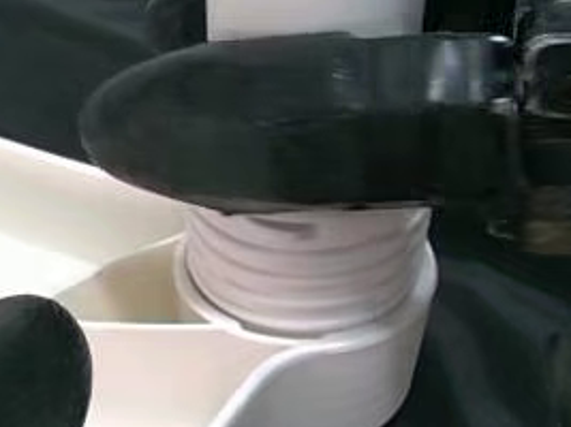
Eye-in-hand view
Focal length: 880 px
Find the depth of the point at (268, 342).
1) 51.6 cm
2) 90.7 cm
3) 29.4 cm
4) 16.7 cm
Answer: 4
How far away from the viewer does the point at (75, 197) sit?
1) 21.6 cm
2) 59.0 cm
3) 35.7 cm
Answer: 1
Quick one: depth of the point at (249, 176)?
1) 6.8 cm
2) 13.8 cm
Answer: 2
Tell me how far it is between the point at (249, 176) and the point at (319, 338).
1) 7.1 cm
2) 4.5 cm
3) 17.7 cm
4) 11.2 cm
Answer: 2
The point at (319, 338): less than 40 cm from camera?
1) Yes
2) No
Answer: 1
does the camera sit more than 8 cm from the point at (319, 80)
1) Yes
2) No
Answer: 1
